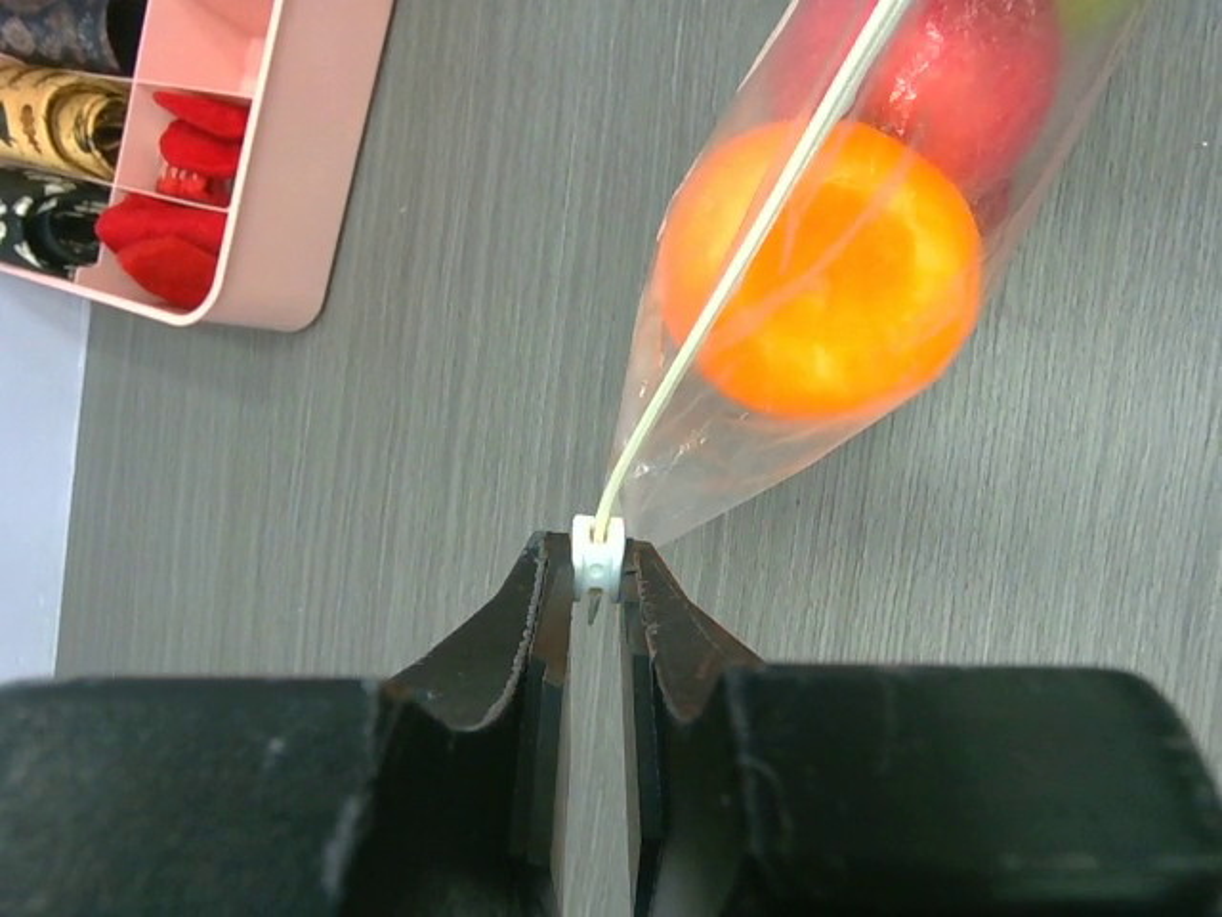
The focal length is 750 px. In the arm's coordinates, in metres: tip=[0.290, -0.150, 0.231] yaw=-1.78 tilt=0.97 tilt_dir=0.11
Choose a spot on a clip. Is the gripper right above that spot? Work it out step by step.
Clip: at (598, 551)
Where the gripper would land: (791, 513)
Gap right in the picture ≈ 0.008 m (measured in the arm's xy plane; from this camera angle, the point appears left of the landing spot)
Gap up in the picture ≈ 0.003 m
Picture right, in the arm's axes = (cos(yaw), sin(yaw)) = (cos(-1.78), sin(-1.78)) = (-0.208, -0.978)
Picture up, in the arm's axes = (-sin(yaw), cos(yaw)) = (0.978, -0.208)
Move = gap right × picture right + gap up × picture up = 0.008 × (-0.208, -0.978) + 0.003 × (0.978, -0.208) = (0.001, -0.008) m
Target = tip + move = (0.290, -0.150) + (0.001, -0.008) = (0.291, -0.158) m
Distance to move = √(0.001² + (-0.008)²) = 0.008 m
Lined up (within 0.02 m)? 0.008 < 0.02, so yes
